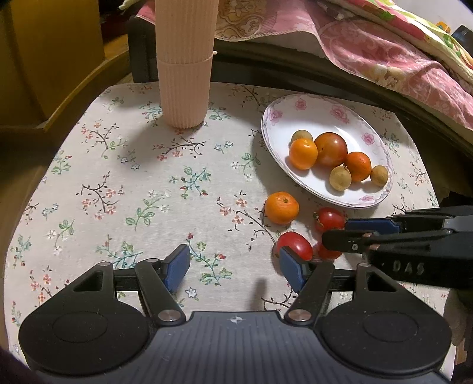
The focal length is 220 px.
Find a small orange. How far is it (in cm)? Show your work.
Location: (281, 207)
Opposite edges: (269, 196), (293, 220)
Size in the image = √((293 - 269)² + (220 - 196)²) = 34 px
Actual size ≈ 3.2 cm
Distance from the camera = focal length · actual size / size in the image = 220 · 3.2 / 34 = 20.7 cm
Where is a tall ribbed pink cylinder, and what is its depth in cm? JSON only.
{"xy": [184, 23], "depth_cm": 14.1}
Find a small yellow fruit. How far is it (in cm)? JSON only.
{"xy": [340, 177], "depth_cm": 22.2}
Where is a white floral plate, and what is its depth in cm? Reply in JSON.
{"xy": [314, 113], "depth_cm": 29.1}
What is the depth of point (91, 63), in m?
0.507
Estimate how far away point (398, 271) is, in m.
0.102
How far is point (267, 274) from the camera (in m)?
0.191
